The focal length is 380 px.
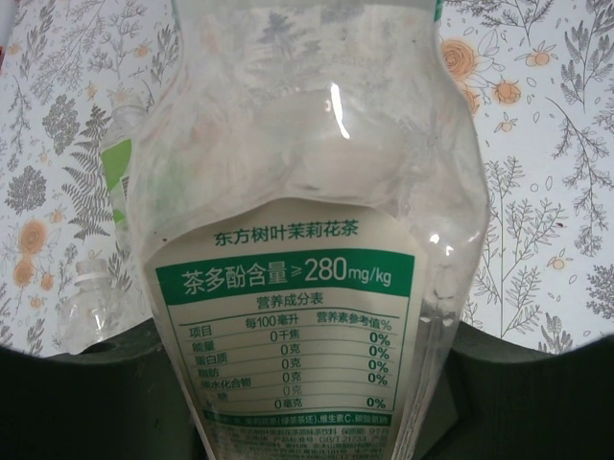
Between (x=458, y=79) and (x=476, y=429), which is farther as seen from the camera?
(x=458, y=79)

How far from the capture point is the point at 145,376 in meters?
0.068

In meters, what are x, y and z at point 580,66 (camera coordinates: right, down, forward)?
(0.225, -0.133, 0.302)

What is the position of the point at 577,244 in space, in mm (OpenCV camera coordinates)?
(210, 11, 286)

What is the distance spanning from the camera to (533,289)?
11.40 inches

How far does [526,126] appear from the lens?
0.307m

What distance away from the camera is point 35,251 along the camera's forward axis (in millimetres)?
430

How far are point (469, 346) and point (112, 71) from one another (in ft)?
1.606

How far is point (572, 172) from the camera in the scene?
0.293 m

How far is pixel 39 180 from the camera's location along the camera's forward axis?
1.454 ft

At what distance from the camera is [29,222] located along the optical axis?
439mm

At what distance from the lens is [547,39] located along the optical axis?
1.023ft

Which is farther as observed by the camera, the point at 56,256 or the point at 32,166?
the point at 32,166

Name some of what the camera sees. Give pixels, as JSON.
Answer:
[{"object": "labelled bottle", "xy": [307, 192]}]

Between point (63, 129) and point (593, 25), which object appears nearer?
point (593, 25)

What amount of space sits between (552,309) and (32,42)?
0.647m

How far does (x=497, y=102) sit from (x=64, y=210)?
45.9cm

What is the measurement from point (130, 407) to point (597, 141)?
0.360 metres
